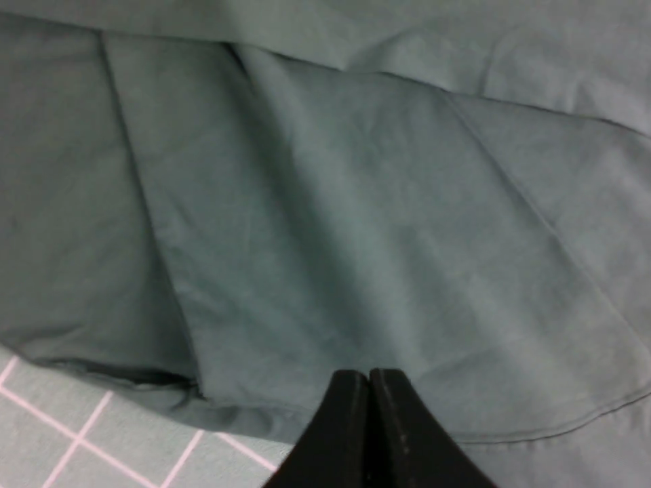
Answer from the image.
Input: Distance of the spot at 615,339 from the lens? In cm, please. Number only.
Output: 31.4
Input: Distance of the spot at 470,312 from the lens? In cm, please. Number only.
Output: 31.2
Input: Distance of the spot at 642,65 from the lens? In cm, please. Number only.
Output: 32.3
